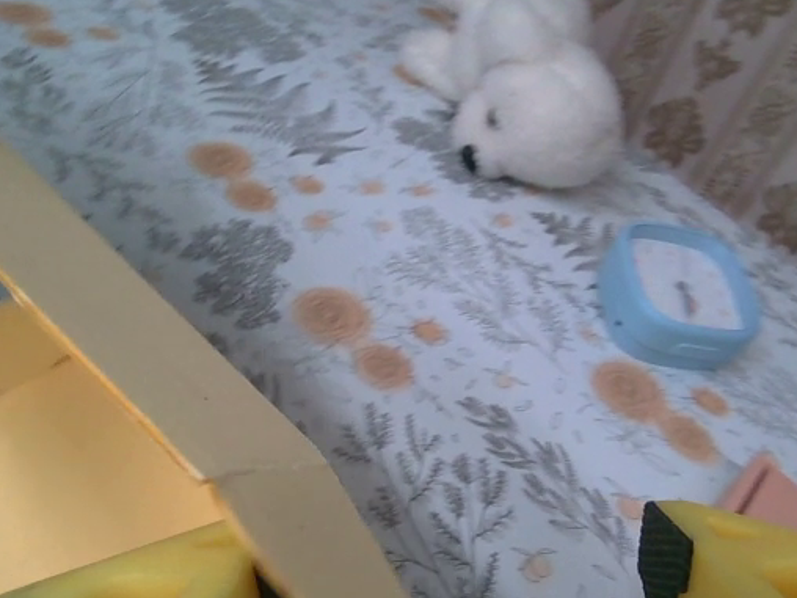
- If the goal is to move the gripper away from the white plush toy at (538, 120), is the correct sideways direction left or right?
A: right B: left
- B: left
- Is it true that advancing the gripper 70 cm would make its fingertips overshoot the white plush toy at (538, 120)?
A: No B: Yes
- B: Yes
